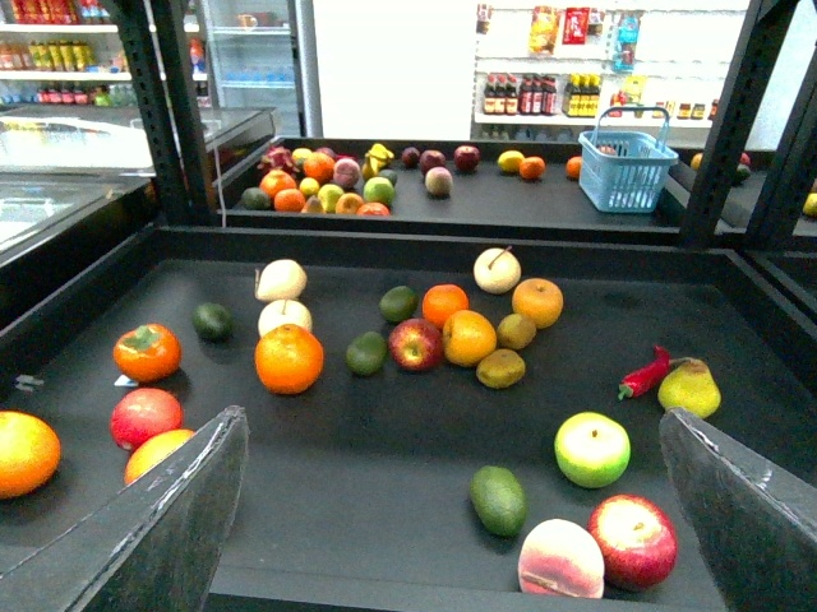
> Imagine looking back at the camera from the far side of the scene. Would the avocado be on your right or left compared to the red chili at (650, 372)?
right
> If a vertical line swept across the image from left to right, which would it hit last: the red chili at (650, 372) or the avocado?
the red chili
> Drag the red apple horizontally toward the nearest side edge of the frame. Which of its sides is at the back, right or left?
left
> Assuming identical actual sizes, which would cover more pixels: the red chili at (650, 372) or the red apple?
the red apple
